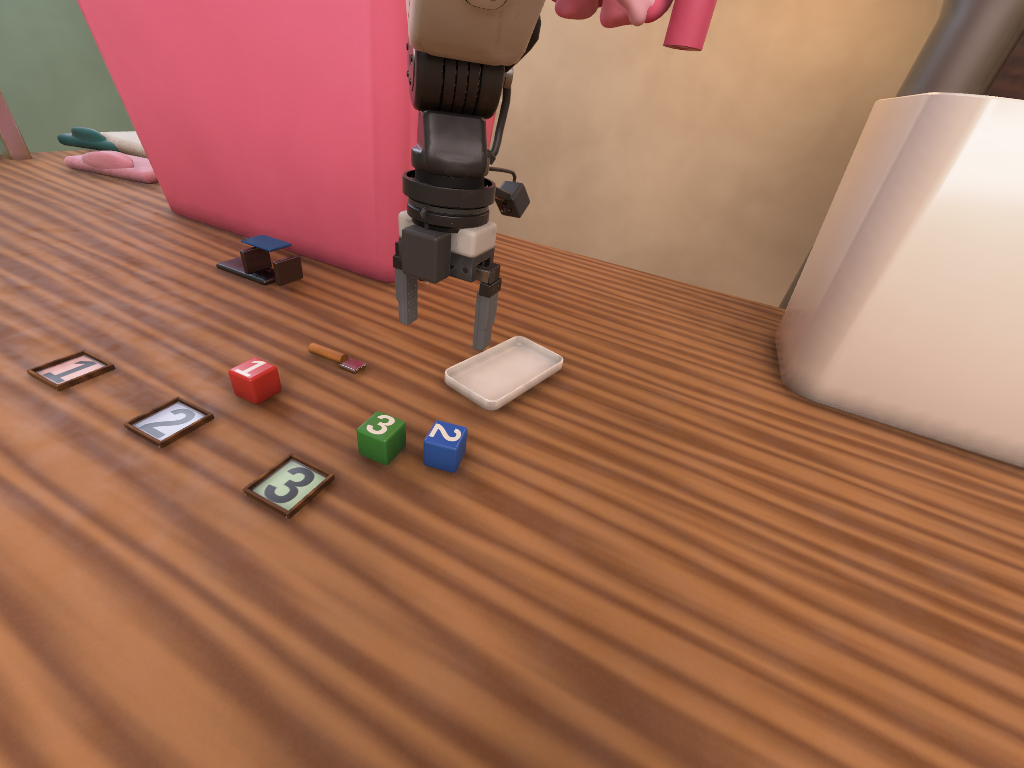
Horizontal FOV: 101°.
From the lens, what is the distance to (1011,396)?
585 millimetres

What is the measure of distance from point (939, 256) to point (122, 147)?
7.015 ft

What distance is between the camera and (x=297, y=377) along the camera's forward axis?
586 millimetres

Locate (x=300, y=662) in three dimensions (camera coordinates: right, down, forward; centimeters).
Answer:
(-15.6, 20.5, 31.4)

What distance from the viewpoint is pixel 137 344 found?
1.971 feet

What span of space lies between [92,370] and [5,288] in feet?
1.09

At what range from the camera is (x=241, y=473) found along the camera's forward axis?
0.44 m

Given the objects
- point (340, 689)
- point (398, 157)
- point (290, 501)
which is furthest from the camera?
point (398, 157)

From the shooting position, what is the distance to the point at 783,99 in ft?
6.63

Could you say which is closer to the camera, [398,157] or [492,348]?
[492,348]

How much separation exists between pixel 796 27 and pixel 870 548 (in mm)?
2426

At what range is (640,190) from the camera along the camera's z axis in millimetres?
2459

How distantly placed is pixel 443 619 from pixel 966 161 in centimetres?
73.9

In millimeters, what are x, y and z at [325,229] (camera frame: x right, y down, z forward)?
(-375, -311, 858)

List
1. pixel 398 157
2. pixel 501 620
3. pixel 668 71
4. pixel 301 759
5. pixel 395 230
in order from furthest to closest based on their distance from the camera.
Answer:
pixel 668 71, pixel 395 230, pixel 398 157, pixel 501 620, pixel 301 759

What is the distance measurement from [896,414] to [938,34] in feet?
3.87

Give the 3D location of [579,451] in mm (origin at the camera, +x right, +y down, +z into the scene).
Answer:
(85, 85, 538)

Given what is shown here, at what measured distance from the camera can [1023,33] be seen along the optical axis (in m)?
1.05

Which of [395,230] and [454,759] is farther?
[395,230]

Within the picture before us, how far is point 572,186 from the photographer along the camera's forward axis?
8.535 feet

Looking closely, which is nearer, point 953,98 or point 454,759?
point 454,759

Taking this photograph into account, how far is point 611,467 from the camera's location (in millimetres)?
522

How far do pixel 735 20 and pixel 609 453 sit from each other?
2435 millimetres
